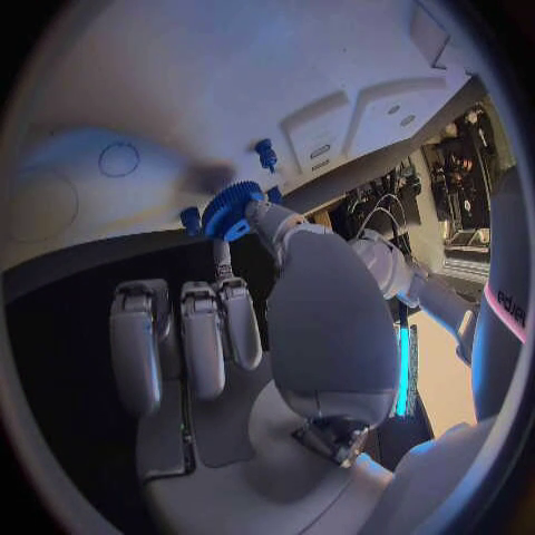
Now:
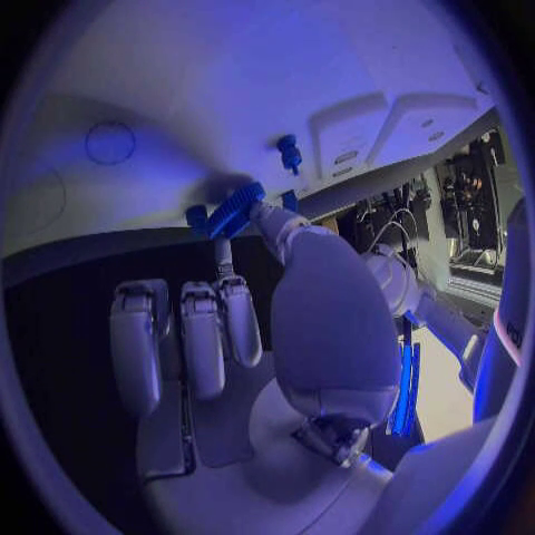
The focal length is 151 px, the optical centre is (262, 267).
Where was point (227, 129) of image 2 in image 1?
[213, 140]
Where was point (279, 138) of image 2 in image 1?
[256, 142]
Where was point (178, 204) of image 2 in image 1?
[175, 207]
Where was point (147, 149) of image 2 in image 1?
[150, 161]
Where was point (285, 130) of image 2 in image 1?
[261, 134]
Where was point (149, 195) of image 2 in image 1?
[150, 200]
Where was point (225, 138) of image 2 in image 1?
[212, 147]
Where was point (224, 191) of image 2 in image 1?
[215, 191]
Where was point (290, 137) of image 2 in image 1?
[266, 141]
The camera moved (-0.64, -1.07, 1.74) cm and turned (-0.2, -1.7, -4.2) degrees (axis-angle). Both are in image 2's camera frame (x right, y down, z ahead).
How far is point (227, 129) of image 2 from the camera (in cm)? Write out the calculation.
Same point in image 1: (213, 140)
Lens distortion: too large to triangulate
Depth ≈ 6.5 cm
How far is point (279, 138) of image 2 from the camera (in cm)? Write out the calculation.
Same point in image 1: (256, 142)
Lens distortion: too large to triangulate
Depth ≈ 8.5 cm
